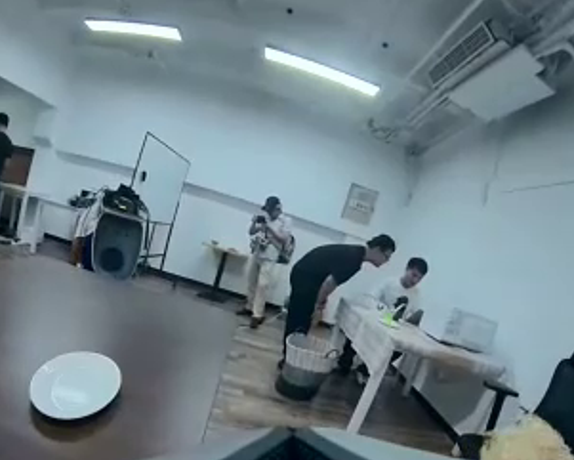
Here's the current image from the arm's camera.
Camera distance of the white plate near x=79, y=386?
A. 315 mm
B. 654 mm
A.
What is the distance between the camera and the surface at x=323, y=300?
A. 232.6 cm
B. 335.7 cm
A.
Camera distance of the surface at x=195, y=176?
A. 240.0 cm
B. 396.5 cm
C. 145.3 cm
B.
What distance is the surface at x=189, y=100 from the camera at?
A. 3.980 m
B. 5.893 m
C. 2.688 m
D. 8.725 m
A.
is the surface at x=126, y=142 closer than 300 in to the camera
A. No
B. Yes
B.
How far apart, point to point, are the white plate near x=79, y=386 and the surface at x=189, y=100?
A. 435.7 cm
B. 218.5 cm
A.
